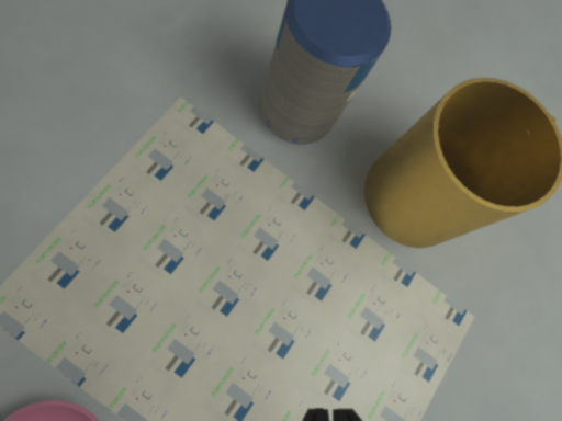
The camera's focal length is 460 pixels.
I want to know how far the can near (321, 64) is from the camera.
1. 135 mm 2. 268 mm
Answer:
2. 268 mm
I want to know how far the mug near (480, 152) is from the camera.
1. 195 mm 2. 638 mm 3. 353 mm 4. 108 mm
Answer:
3. 353 mm
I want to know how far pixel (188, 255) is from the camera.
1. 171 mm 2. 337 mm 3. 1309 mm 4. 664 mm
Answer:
2. 337 mm
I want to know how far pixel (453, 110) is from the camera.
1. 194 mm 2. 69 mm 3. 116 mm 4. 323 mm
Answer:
4. 323 mm
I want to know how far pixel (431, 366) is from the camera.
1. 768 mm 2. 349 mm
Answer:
2. 349 mm
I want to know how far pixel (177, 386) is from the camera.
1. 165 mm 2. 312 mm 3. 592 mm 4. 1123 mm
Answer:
2. 312 mm
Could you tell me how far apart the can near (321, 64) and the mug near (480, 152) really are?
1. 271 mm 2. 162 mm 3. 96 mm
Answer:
2. 162 mm
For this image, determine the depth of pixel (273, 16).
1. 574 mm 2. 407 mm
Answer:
2. 407 mm
